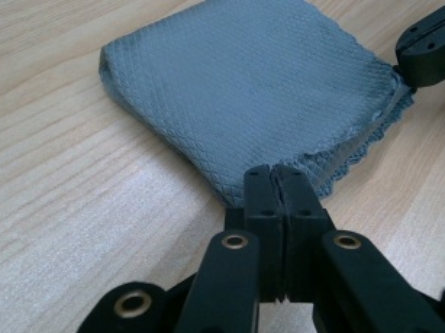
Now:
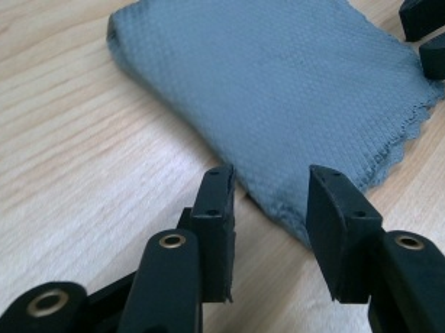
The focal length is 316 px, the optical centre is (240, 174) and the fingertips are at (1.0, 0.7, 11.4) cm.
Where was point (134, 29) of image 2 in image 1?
[126, 62]
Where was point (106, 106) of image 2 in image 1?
[101, 146]
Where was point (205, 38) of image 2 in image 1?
[197, 68]
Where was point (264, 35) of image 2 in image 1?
[255, 63]
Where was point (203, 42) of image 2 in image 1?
[195, 73]
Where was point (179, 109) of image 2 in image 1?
[172, 141]
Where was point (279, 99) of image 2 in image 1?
[270, 128]
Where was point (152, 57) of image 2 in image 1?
[145, 89]
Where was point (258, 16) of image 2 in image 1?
[249, 44]
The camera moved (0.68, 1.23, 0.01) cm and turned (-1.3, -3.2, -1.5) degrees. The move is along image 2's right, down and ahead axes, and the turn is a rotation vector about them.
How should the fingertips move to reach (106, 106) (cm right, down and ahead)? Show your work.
In image 1: (101, 146)
Lens distortion: small
Corrected for the turn = (101, 146) rotated by (1.3, 3.2, 1.5) degrees = (122, 136)
Parallax in y = 136 - 106 = 30 px
Pixels from centre = 136 - 174 = -38 px
Depth = (focal length · move down - pixels from centre · move ahead) / parallax = (316 · 1.23 - (-38) · 0.01) / 30 = (388.68 - (-0.38)) / 30 = 389.06 / 30 = 13.0 cm
Right of the camera = (x - centre x) · depth / focal length = (106 - 240) · 13.0 / 316 = -5.5 cm
Down from the camera = (y - centre y) · depth / focal length = (106 - 174) · 13.0 / 316 = -2.8 cm
From the fingertips = (right, down, depth) - fingertips = (-5.5, -2.8, 13.0) - (1.0, 0.7, 11.4) = (-6.5, -3.5, 1.6) cm
Between the fingers? no
